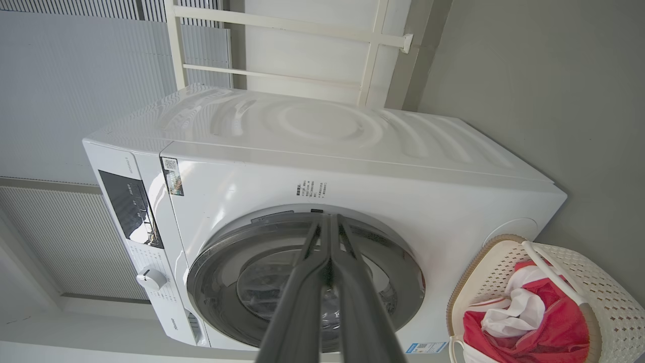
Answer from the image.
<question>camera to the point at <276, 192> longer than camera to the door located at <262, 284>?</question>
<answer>No</answer>
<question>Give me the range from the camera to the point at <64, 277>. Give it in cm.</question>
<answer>About 180.6 cm</answer>
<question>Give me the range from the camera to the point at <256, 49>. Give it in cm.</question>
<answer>About 113.7 cm</answer>
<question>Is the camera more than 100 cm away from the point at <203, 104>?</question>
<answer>No</answer>
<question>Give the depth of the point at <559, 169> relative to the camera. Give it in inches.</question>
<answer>About 17.8 in</answer>
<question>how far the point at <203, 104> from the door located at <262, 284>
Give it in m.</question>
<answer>About 0.447 m</answer>
